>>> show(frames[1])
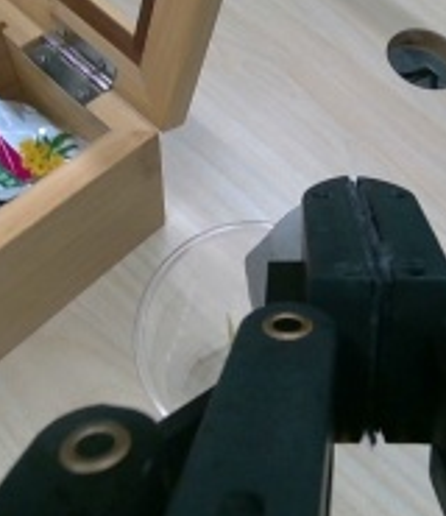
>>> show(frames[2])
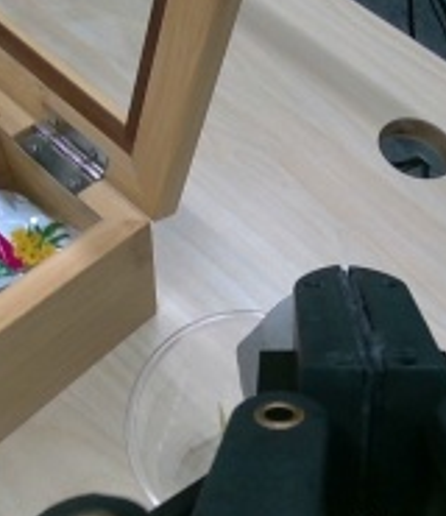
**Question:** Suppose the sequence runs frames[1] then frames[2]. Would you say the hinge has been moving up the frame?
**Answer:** no

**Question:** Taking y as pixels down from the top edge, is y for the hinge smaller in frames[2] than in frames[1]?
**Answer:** no

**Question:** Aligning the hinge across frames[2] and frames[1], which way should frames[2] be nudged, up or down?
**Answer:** up

